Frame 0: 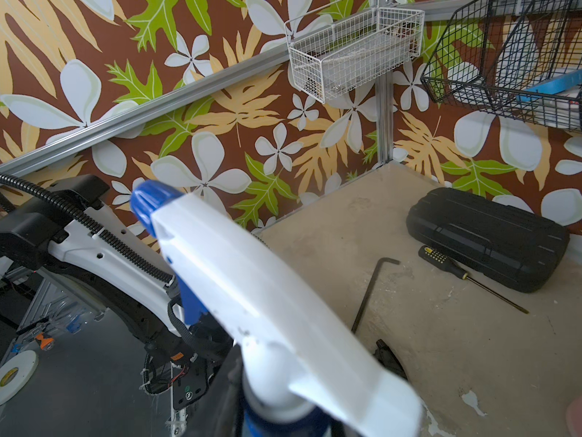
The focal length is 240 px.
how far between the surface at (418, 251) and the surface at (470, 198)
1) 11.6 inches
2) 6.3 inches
2
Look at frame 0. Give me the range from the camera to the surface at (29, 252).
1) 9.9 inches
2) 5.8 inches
1
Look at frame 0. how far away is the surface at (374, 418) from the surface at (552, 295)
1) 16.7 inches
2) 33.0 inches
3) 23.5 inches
3
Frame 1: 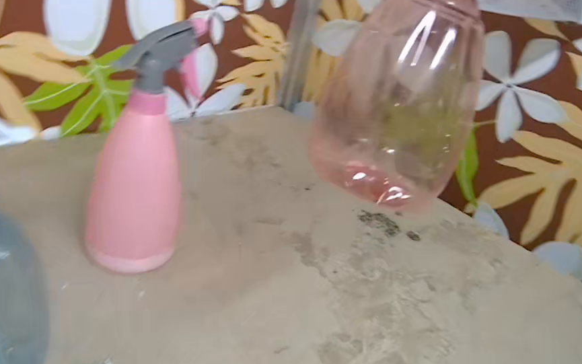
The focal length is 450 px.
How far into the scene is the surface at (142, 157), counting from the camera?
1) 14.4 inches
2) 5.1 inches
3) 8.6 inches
1
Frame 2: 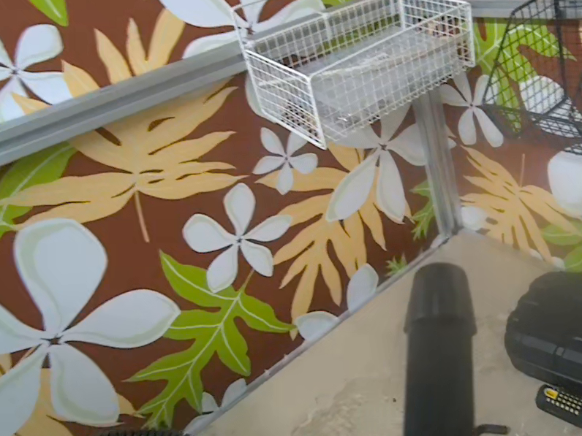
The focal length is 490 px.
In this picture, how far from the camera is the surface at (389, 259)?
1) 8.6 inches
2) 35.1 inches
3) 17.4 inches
2
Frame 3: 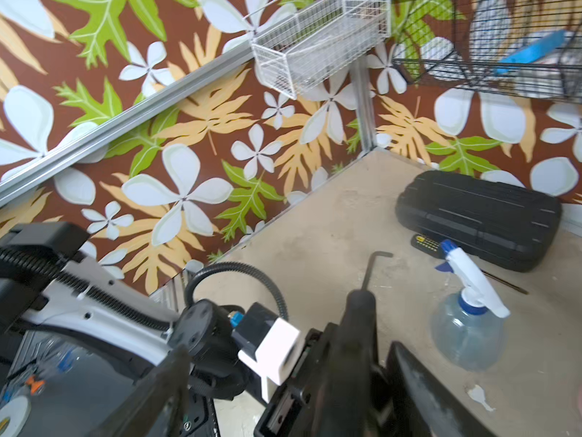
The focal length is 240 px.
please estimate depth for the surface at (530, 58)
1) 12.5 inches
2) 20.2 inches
1
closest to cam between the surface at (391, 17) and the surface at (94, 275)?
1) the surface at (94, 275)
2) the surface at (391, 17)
1
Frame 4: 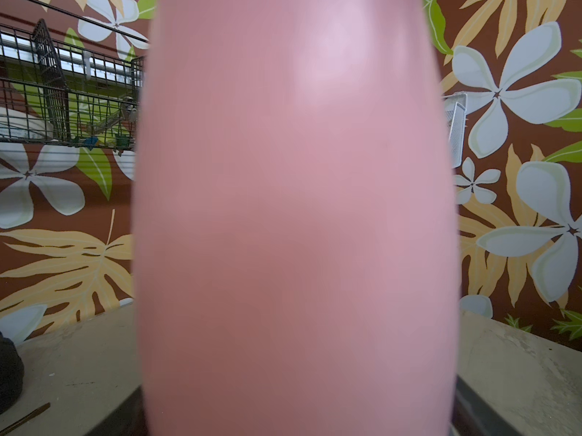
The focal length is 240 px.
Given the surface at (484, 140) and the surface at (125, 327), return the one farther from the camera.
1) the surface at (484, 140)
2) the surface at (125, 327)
1
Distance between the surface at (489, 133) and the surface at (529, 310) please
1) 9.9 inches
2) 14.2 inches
2
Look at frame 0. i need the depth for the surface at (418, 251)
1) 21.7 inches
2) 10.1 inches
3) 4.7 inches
1
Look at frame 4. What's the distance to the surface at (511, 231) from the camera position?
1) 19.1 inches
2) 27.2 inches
1
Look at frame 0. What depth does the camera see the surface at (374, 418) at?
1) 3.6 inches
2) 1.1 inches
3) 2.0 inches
3
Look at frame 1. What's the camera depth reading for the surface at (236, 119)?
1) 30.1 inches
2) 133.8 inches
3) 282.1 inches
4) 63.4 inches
1
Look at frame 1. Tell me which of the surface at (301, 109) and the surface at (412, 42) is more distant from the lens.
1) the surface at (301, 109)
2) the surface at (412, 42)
1
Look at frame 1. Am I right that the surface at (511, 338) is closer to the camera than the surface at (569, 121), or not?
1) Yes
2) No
1
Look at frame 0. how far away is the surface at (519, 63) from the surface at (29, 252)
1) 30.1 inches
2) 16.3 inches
1
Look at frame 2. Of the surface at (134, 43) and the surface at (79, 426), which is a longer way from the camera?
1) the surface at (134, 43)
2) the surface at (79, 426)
2
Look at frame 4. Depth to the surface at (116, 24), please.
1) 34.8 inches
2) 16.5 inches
2
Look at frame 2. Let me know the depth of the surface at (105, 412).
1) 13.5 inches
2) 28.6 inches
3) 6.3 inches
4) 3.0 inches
2
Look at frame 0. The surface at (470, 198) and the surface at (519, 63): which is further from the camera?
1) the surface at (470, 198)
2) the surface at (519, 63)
1
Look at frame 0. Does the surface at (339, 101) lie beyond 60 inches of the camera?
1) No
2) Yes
1
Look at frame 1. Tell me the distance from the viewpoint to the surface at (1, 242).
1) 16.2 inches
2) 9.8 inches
2
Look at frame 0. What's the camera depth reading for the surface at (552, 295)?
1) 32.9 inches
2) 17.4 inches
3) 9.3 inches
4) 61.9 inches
2
